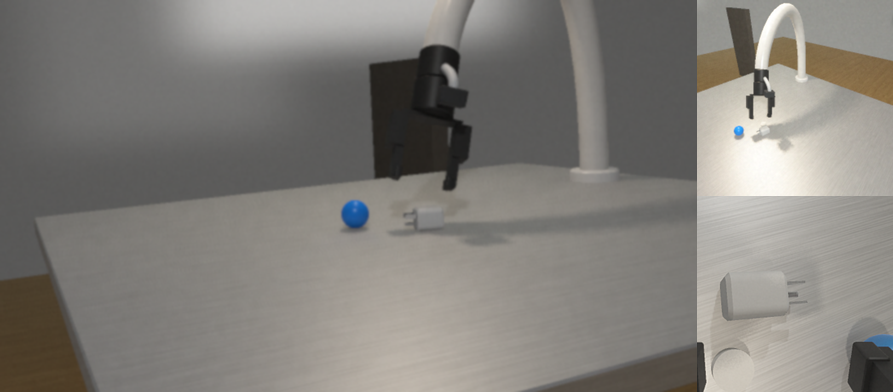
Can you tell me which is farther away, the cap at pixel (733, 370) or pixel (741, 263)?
Pixel (741, 263) is the farther one.

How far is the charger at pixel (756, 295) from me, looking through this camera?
Estimated at 135mm.

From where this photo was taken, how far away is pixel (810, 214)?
Approximately 193mm.

